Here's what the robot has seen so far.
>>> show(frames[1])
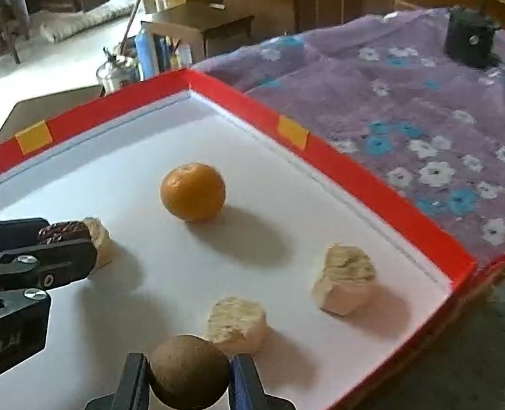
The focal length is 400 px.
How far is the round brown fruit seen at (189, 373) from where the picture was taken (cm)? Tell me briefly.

10.3 centimeters or so.

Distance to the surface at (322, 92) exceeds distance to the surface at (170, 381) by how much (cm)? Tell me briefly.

Around 23.4 centimeters deeper.

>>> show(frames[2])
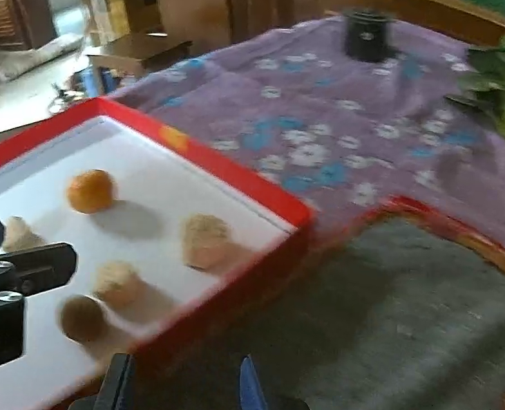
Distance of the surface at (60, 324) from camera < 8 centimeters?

Nope

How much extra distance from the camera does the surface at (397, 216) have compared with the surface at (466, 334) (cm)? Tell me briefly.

Roughly 6.7 centimeters.

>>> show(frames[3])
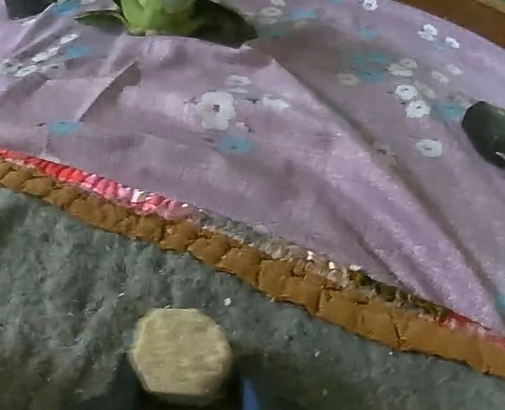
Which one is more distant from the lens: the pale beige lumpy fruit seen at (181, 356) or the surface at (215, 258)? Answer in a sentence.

It would be the surface at (215, 258).

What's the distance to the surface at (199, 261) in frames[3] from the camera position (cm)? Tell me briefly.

Approximately 14.7 centimeters.

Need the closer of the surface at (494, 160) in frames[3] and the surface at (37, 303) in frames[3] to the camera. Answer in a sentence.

That would be the surface at (37, 303) in frames[3].

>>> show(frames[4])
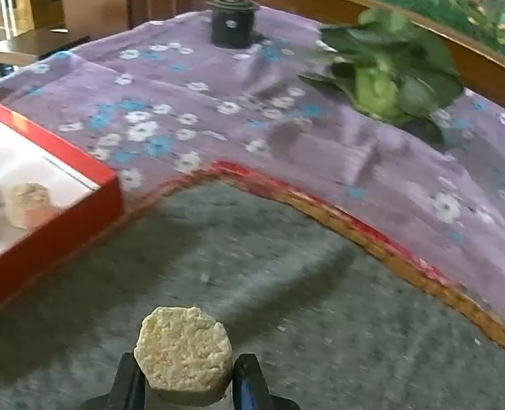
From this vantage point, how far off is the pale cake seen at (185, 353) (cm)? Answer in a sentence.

The depth is 10.0 centimeters.

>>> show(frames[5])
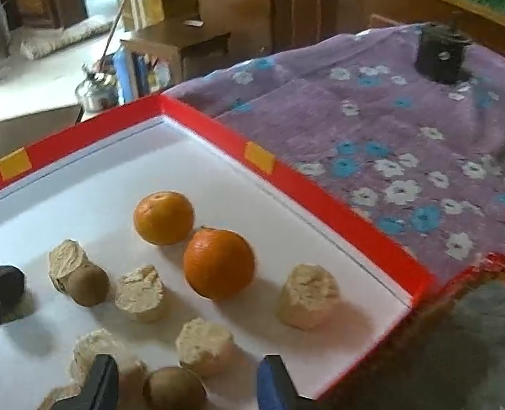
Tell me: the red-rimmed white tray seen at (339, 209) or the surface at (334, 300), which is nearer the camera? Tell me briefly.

The surface at (334, 300), it seems.

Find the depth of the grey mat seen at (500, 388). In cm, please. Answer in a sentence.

It's about 16.2 centimeters away.

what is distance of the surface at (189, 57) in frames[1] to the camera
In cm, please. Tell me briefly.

Maybe 181.5 centimeters.

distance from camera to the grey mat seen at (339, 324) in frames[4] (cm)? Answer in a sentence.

The camera is 20.8 centimeters from the grey mat seen at (339, 324) in frames[4].

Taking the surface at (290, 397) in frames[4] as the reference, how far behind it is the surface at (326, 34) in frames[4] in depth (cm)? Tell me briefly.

22.6 centimeters, approximately.

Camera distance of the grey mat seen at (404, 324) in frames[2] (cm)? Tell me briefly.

Looks like 19.5 centimeters.

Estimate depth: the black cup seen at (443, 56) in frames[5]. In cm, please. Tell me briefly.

Looks like 41.4 centimeters.

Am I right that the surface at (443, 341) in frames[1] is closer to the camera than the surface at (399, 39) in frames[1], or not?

Yep

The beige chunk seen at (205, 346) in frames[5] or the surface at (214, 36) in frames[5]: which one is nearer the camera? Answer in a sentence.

The beige chunk seen at (205, 346) in frames[5] is closer.

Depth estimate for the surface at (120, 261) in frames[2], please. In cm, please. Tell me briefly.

20.5 centimeters or so.

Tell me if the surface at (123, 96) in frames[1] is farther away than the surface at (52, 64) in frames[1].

Nope

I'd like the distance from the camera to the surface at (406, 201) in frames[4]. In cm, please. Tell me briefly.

About 29.8 centimeters from the camera.

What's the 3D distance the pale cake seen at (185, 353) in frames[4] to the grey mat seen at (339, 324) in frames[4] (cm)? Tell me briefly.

About 12.9 centimeters.

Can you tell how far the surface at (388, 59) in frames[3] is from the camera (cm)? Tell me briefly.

Looks like 32.7 centimeters.

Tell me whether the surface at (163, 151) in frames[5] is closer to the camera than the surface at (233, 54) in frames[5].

Yep

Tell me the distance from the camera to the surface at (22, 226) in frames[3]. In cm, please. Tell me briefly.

Roughly 15.2 centimeters from the viewpoint.

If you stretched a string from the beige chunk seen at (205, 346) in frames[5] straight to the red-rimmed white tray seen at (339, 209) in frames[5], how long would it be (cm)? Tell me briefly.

Estimated: 10.7 centimeters.

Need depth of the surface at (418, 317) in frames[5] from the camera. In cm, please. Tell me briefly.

About 19.1 centimeters from the camera.

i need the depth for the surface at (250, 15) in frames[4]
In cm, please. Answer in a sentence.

It's 49.5 centimeters away.

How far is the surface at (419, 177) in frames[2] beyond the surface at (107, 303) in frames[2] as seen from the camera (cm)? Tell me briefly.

By about 9.6 centimeters.

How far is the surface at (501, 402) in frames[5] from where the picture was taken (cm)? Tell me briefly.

Estimated at 15.6 centimeters.

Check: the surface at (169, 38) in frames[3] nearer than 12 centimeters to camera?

Nope

